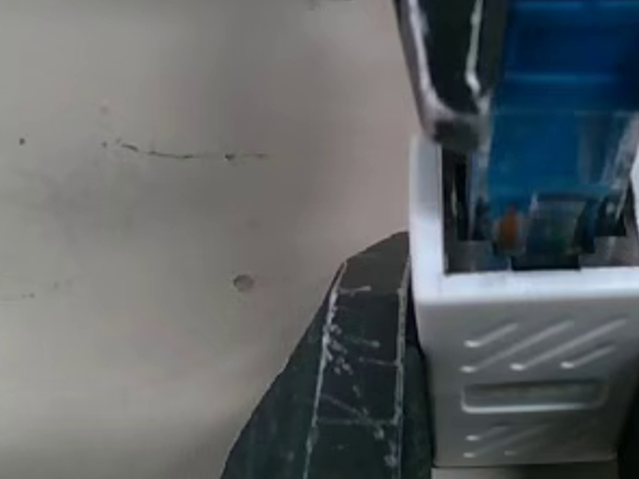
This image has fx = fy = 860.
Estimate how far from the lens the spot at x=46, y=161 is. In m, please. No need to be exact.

0.12

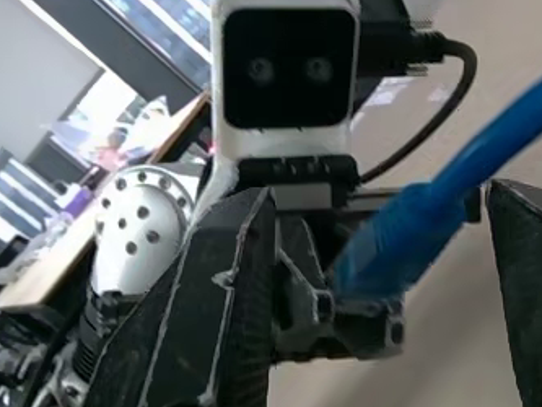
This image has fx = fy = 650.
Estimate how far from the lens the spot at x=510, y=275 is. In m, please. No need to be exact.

0.09

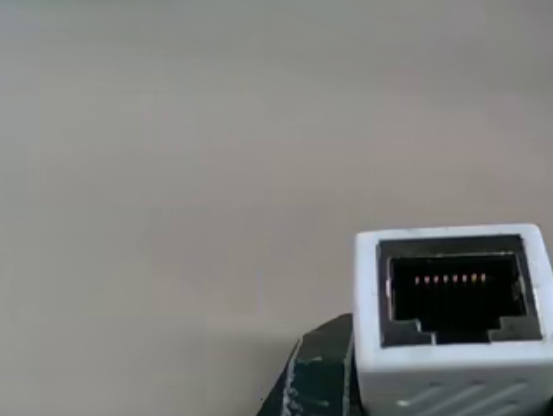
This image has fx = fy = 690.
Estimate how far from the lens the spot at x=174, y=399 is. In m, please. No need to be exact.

0.10

